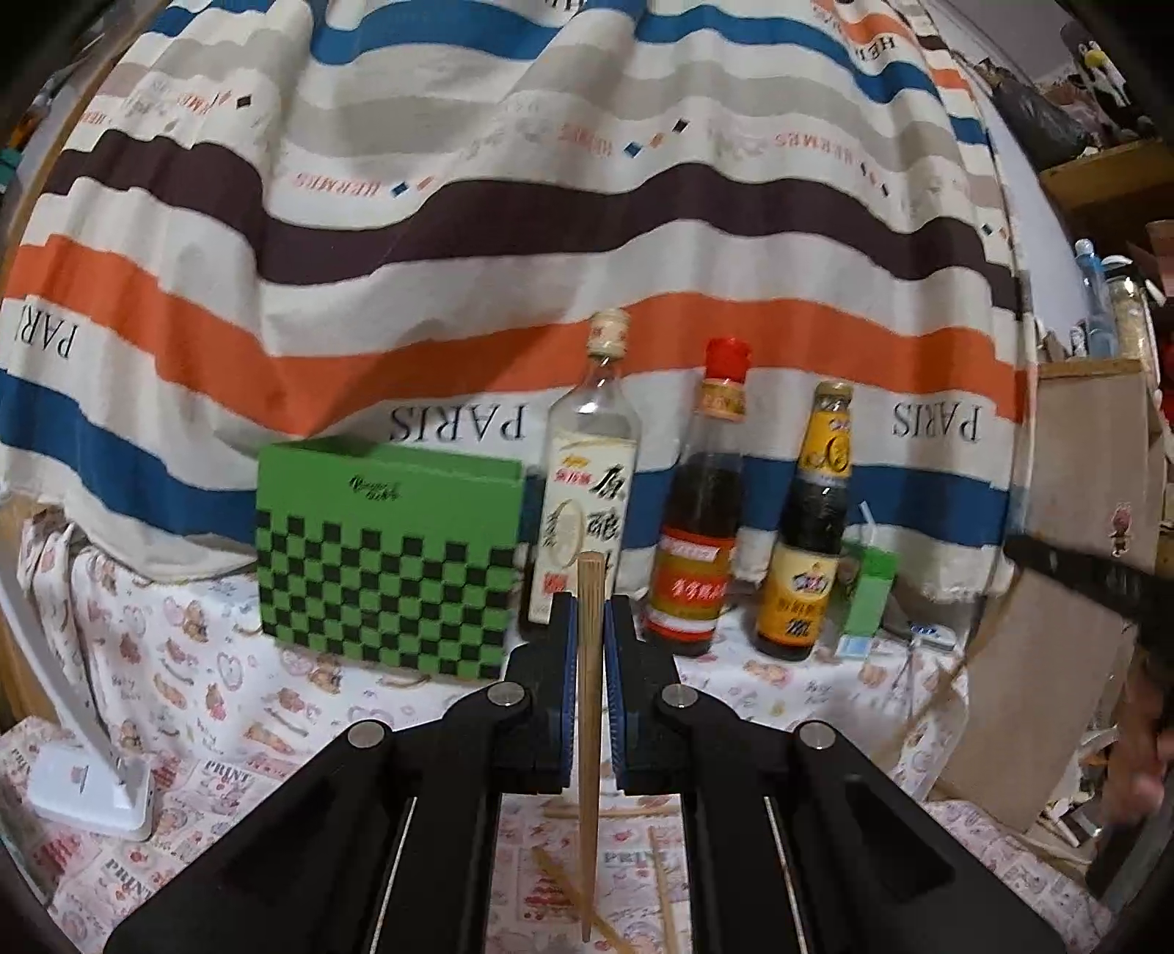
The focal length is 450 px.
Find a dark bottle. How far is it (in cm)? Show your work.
Location: (690, 571)
Endpoints: (670, 489), (740, 503)
Apparent size = √((740 − 670)² + (503 − 489)²) = 71 px
Actual size ≈ 5.8 cm
Depth = focal length × actual size / apparent size = 450 × 5.8 / 71 = 36.8 cm
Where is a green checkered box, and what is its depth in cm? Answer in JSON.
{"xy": [385, 548], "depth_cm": 24.8}
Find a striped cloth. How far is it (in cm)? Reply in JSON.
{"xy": [307, 216], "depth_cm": 29.0}
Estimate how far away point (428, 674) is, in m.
0.28
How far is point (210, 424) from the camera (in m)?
0.26
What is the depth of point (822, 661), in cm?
35.1
